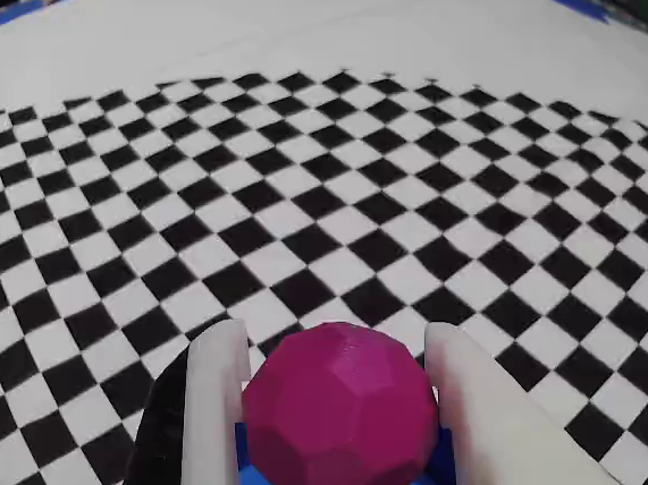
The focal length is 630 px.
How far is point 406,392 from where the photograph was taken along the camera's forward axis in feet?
0.33

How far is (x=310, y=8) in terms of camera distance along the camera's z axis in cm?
45.5

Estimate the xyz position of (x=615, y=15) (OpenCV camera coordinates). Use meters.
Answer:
(0.274, -0.218, 0.500)

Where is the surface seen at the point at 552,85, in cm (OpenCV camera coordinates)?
(15.1, -10.5, 38.2)

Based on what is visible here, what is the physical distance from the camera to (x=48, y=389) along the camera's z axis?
0.685 feet

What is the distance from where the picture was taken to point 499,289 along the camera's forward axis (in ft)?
0.82

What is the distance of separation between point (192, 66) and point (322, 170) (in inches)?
5.64

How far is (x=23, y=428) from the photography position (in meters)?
0.20

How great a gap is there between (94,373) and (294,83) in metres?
0.22

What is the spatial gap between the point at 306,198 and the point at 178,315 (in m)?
0.09

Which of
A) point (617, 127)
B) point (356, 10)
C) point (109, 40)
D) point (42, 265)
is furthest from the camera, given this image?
point (356, 10)

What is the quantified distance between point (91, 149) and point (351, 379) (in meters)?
0.27

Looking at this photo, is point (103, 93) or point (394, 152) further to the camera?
point (103, 93)

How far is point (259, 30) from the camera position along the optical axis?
0.43 metres

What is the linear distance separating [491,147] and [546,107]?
0.223 feet

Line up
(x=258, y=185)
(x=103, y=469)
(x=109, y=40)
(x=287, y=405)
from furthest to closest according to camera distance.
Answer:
(x=109, y=40), (x=258, y=185), (x=103, y=469), (x=287, y=405)

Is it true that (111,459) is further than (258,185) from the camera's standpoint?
No

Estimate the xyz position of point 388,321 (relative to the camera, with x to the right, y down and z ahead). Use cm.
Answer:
(2.5, 3.0, 23.8)

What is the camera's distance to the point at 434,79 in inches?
14.81

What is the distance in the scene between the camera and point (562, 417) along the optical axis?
0.21m

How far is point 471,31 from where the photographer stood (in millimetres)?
437

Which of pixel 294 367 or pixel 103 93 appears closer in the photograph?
pixel 294 367

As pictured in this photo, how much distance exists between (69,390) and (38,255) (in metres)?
0.08
